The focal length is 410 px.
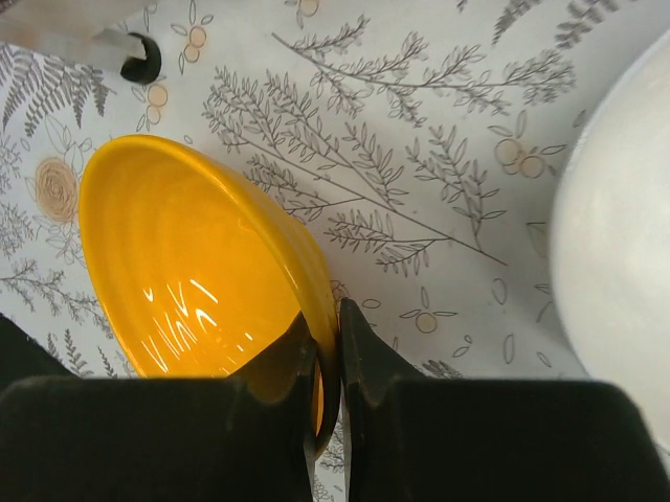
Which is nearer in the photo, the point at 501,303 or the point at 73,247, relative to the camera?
the point at 501,303

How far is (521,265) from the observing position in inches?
6.29

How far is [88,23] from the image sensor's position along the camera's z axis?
15.0 centimetres

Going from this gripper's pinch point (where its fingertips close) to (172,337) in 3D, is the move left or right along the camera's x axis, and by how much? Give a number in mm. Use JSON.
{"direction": "left", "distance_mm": 71}

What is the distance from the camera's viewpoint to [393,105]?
0.166 m

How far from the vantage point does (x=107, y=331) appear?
25.5cm

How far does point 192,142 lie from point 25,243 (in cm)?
15.5

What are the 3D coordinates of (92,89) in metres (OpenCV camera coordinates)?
(-0.133, -0.091, 0.222)

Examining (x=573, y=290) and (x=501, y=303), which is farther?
(x=501, y=303)

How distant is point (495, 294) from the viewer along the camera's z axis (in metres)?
0.166

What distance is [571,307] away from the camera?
0.339 ft

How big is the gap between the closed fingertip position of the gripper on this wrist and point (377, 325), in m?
0.045

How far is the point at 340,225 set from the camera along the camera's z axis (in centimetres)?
18.5

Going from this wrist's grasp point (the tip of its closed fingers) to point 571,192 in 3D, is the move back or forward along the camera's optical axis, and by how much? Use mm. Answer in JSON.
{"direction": "back", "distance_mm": 53}

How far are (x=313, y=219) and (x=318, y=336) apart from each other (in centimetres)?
9.1

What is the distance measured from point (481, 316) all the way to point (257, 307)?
0.095m

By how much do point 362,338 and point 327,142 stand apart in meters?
0.104

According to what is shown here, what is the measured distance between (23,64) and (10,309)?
0.543 feet

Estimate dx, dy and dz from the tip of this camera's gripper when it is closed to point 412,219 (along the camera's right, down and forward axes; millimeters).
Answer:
(34, -34, 23)

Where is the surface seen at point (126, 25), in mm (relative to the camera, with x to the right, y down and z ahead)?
(-106, -117, 206)

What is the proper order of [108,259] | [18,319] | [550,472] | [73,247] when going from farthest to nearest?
[18,319], [73,247], [108,259], [550,472]

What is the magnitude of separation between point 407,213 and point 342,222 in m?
0.029

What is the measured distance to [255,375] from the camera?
0.079 m

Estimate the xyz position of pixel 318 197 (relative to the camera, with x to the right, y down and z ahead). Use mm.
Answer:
(-7, -26, 186)

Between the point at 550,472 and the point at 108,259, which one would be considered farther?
the point at 108,259

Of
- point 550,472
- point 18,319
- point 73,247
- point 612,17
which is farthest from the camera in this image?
point 18,319

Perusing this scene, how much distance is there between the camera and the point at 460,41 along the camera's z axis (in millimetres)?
153
